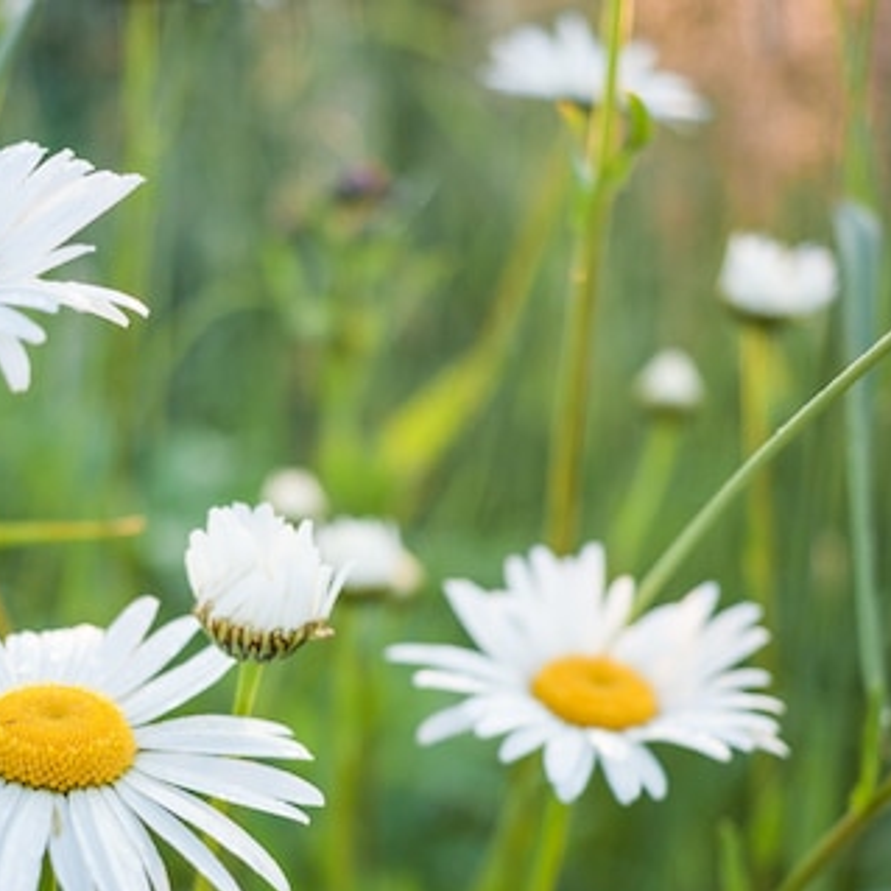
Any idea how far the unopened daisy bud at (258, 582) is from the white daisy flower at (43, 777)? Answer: Approximately 1.1 in
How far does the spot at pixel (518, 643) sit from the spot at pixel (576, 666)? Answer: Approximately 0.3 in
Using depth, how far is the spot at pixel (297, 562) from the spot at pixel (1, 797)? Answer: Approximately 1.4 in
